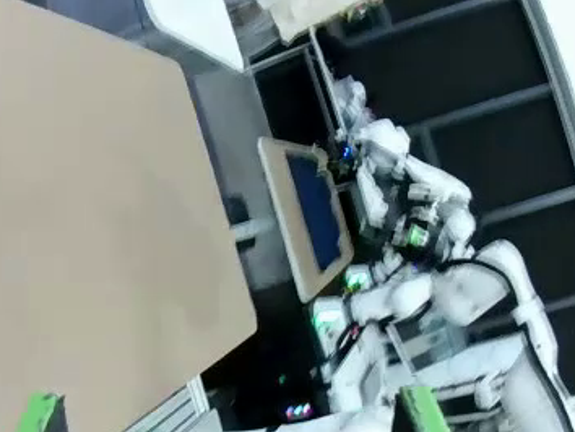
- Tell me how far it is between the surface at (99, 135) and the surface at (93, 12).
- Around 1.85 m
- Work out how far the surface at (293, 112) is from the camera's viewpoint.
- Around 4.35 m
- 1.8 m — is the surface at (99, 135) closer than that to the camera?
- Yes
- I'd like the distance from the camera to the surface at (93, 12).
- Around 2.40 m
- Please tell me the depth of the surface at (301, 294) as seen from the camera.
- Around 1.97 m
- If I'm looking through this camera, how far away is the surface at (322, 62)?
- Around 4.00 m
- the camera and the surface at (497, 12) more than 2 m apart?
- Yes
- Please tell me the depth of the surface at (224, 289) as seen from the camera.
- Around 1.11 m
